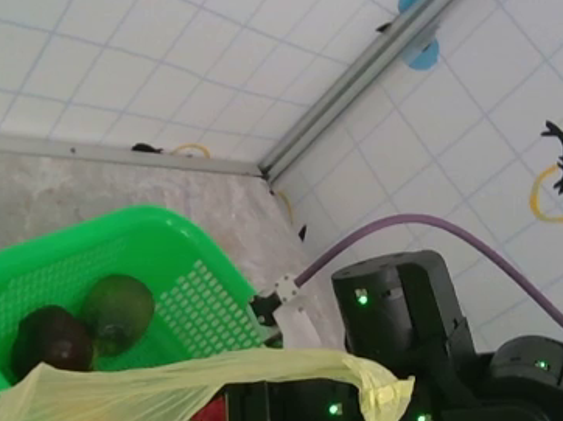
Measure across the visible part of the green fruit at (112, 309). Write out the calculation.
Actual size: about 5.7 cm
Opposite edges: (92, 290), (141, 338)
Size in pixels = sqrt((141 - 92)^2 + (338 - 290)^2) = 69 px
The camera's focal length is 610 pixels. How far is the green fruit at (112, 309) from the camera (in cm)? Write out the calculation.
Distance from the camera = focal length * actual size / size in pixels = 610 * 5.7 / 69 = 50.4 cm
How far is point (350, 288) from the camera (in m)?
0.38
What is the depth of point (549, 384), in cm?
32.5
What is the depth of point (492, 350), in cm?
77.0
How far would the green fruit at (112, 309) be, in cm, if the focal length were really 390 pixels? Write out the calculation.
Distance from the camera = focal length * actual size / size in pixels = 390 * 5.7 / 69 = 32.2 cm
